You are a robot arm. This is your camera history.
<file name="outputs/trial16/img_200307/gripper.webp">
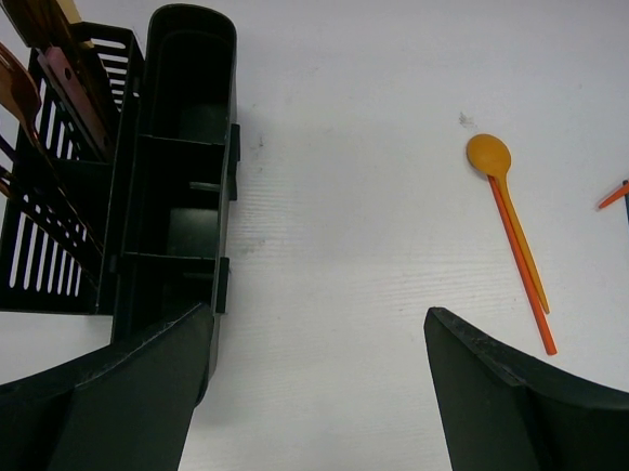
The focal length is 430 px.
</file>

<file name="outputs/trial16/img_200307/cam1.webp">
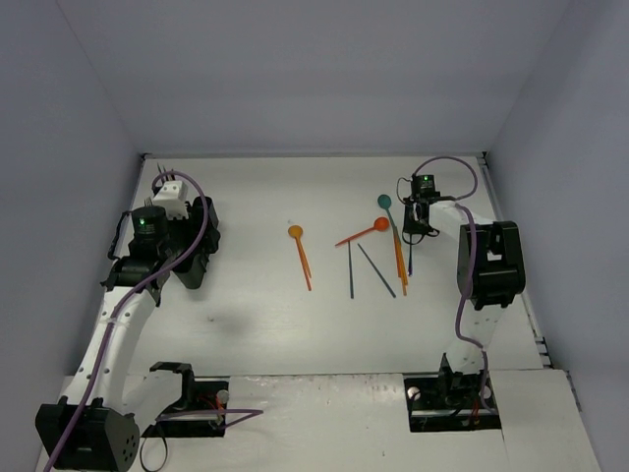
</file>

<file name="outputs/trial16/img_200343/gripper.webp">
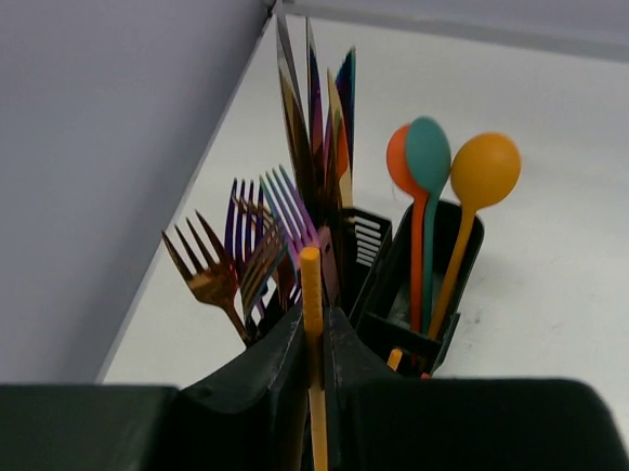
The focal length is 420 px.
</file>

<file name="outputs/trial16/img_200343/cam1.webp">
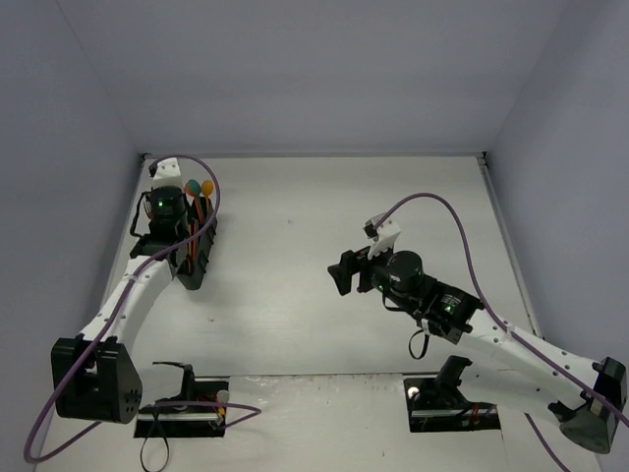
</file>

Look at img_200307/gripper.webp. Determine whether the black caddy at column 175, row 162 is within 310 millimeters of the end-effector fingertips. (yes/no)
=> yes
